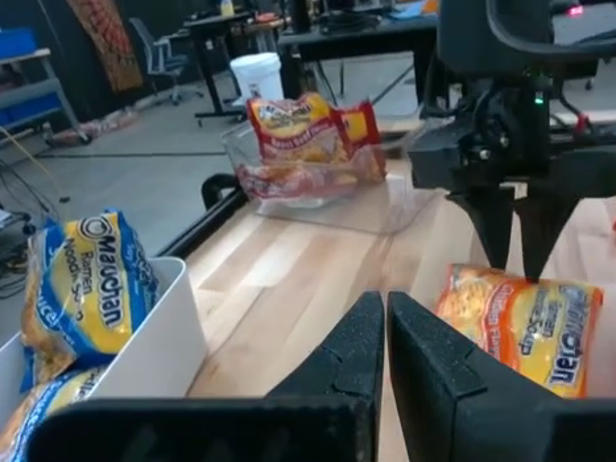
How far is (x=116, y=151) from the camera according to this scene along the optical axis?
14.798ft

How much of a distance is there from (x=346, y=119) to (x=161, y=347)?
0.35 meters

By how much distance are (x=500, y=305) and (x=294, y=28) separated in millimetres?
1019

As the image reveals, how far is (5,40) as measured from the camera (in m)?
3.88

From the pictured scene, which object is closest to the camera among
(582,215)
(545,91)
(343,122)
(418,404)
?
(418,404)

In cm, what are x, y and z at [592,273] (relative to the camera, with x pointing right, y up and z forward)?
(24.4, -3.7, 34.4)

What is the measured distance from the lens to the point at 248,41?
16.506 feet

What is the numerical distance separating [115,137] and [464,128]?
5.36 m

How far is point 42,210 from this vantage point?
10.904ft

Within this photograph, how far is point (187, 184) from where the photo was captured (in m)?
3.31

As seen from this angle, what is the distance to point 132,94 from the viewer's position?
573.6 cm

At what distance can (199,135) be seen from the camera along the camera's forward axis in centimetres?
445.9

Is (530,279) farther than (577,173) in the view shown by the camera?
Yes

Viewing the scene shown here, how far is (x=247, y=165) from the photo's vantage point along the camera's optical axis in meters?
0.55

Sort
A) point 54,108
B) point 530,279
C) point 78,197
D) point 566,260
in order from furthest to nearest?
point 54,108, point 78,197, point 566,260, point 530,279

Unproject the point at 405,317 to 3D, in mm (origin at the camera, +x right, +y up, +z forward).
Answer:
(20, -18, 86)

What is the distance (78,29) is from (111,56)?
1.358ft

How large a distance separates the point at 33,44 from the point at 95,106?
1.31 metres

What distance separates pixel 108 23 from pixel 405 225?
596.8 cm

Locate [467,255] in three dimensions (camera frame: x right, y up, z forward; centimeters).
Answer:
(15.6, -2.4, 40.4)

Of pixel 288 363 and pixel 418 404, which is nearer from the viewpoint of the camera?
pixel 418 404

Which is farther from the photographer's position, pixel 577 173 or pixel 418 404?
pixel 577 173

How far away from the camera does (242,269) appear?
0.47 m
